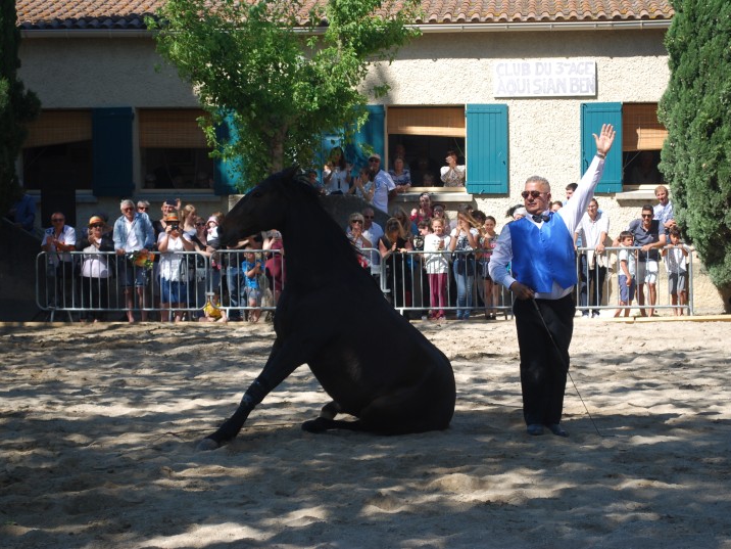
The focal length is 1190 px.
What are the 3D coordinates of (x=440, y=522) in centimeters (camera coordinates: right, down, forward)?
(37, 124, 594)

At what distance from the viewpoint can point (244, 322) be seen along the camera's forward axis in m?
16.3

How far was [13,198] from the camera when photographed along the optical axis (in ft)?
59.1

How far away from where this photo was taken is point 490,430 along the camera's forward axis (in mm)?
8455

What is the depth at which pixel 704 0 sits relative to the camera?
16905mm

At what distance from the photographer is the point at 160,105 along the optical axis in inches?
867

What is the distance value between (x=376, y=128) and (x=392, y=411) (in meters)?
13.8

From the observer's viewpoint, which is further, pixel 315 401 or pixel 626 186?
pixel 626 186

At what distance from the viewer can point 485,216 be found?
19.0 meters

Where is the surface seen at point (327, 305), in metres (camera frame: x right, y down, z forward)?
(-0.26, 0.21, 8.13)

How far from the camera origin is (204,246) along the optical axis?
1711 cm

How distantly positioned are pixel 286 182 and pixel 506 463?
2648 mm

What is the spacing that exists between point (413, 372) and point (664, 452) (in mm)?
1740

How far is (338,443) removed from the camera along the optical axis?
7.99 metres

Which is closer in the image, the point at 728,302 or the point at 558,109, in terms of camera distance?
the point at 728,302

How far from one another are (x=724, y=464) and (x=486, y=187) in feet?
46.9

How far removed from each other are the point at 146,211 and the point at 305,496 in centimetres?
1418

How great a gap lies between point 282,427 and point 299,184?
176 cm

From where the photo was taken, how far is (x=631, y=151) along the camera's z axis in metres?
21.4

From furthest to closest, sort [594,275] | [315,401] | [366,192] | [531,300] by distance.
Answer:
1. [366,192]
2. [594,275]
3. [315,401]
4. [531,300]

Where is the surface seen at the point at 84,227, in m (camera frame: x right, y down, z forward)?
(-5.20, -0.87, 22.04)

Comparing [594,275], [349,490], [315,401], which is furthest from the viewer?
[594,275]

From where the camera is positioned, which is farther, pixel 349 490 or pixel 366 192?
pixel 366 192
